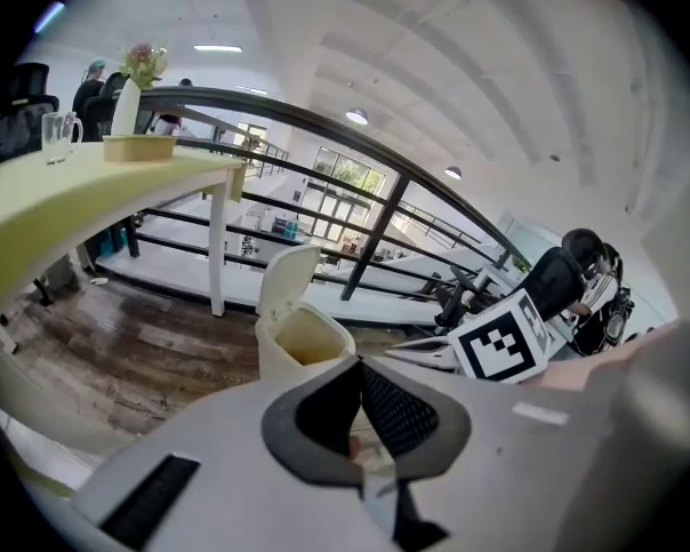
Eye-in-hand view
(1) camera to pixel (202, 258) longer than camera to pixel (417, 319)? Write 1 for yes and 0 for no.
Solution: 0
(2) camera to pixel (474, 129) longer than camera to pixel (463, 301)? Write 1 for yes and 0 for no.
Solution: 1
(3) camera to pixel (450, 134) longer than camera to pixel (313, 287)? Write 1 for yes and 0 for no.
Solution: 1
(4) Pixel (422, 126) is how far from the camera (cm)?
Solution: Roughly 374 cm.
